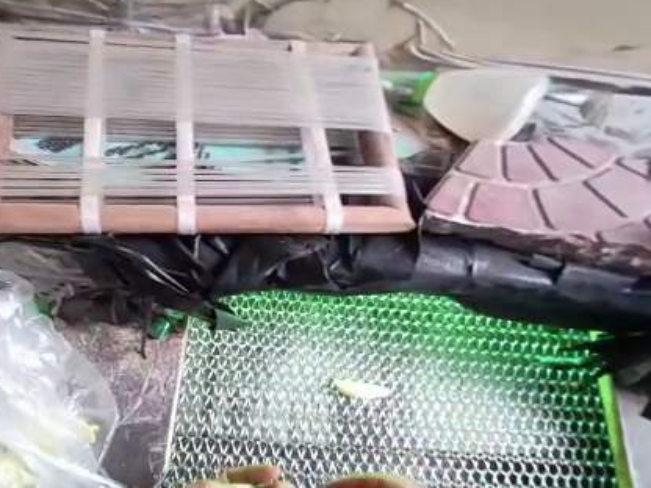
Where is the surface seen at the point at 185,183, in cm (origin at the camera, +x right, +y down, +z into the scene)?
(-9.5, -5.2, 34.5)

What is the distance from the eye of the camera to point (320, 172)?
386 millimetres

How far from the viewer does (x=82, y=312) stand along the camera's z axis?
0.387 meters

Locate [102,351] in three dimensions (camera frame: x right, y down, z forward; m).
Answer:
(-0.203, 0.124, 0.410)

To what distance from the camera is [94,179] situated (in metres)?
0.329

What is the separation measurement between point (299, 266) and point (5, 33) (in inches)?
12.15

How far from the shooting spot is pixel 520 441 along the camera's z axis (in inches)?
18.73

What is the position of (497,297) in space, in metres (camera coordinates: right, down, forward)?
(0.133, 0.058, 0.413)

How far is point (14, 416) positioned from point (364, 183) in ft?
1.035

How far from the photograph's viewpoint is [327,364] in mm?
482

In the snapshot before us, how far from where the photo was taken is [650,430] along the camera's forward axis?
1.556 feet

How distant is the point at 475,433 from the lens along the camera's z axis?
472 millimetres

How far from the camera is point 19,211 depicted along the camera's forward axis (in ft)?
0.979

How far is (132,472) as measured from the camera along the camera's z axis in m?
0.341
